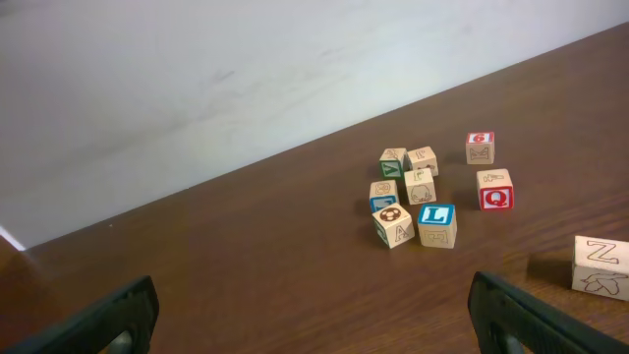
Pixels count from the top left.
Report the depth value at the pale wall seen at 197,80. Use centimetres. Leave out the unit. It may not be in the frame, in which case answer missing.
55.4
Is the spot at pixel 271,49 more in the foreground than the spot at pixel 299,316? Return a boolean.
false
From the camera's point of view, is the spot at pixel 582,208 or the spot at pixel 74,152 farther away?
spot at pixel 74,152
